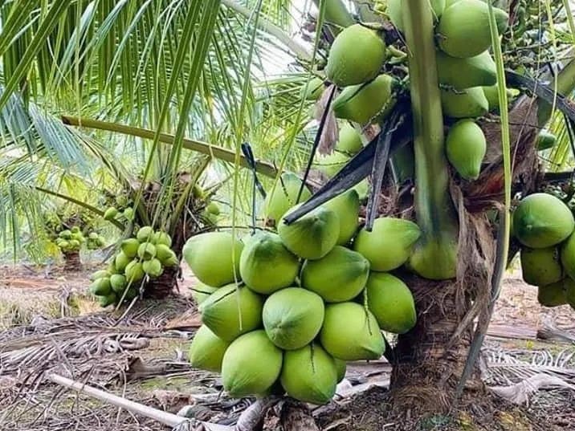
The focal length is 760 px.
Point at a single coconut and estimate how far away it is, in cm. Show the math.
Location: (250, 365)
Opposite edges: (232, 396), (267, 337)
Apparent size = sqrt((267 - 232)**2 + (396 - 337)**2) = 69 px
Physical size ~ 19.6 cm
Distance = focal length * physical size / apparent size = 760 * 19.6 / 69 = 215.9 cm
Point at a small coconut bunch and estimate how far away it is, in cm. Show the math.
Location: (299, 298)
Opposite edges: (189, 351), (417, 237)
Apparent size = sqrt((417 - 189)**2 + (351 - 237)**2) = 255 px
Physical size ~ 74.1 cm
Distance = focal length * physical size / apparent size = 760 * 74.1 / 255 = 220.8 cm
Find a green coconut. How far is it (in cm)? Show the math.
Location: (542, 221)
Opposite edges: (512, 223), (573, 218)
Apparent size = sqrt((573 - 512)**2 + (223 - 218)**2) = 61 px
Physical size ~ 19.1 cm
Distance = focal length * physical size / apparent size = 760 * 19.1 / 61 = 238.0 cm
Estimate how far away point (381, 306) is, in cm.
227.9
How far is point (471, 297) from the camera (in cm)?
252.2
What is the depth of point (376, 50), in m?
2.034
